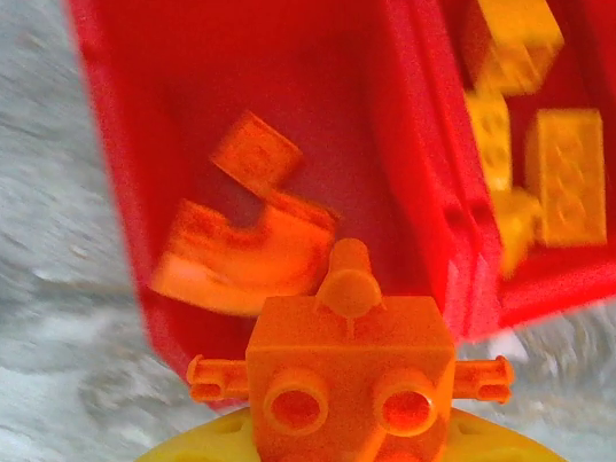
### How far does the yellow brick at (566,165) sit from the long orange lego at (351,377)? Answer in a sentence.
Measured point to point, the long orange lego at (351,377) and the yellow brick at (566,165) are 20 centimetres apart.

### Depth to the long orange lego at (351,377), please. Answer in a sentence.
The depth of the long orange lego at (351,377) is 7 centimetres.

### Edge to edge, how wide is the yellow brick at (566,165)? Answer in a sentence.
For the yellow brick at (566,165), the width is 4 centimetres.

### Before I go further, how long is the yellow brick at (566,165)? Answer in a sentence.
The span of the yellow brick at (566,165) along its longest direction is 7 centimetres.

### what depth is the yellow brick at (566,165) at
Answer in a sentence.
The distance between the lens and the yellow brick at (566,165) is 22 centimetres.

